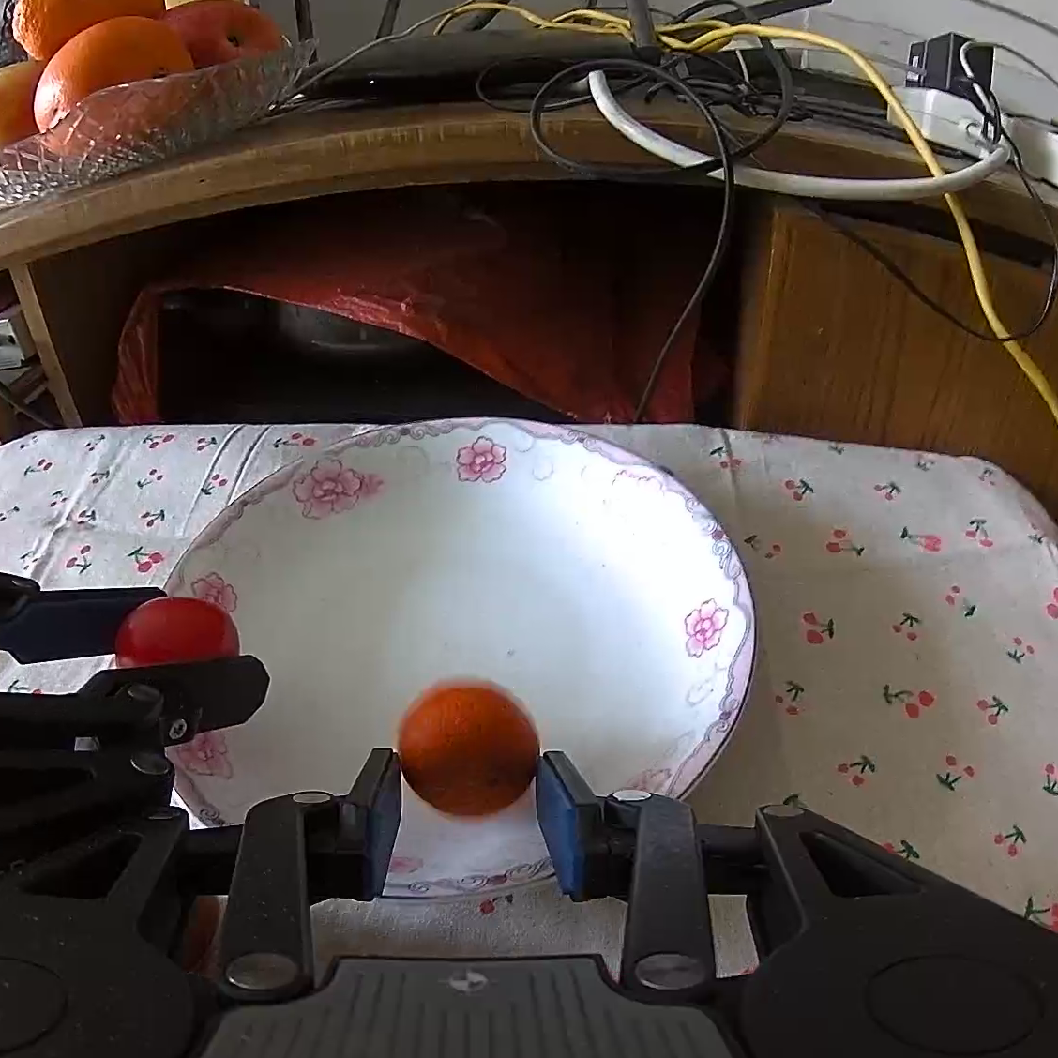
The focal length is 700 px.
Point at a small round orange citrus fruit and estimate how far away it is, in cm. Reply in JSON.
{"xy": [470, 748], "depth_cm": 14.1}
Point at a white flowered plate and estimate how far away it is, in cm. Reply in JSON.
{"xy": [538, 561], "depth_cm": 24.5}
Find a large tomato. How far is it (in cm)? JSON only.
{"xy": [168, 629], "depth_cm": 16.9}
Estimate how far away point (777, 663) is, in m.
0.213
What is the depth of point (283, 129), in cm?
27.3
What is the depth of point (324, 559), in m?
0.251
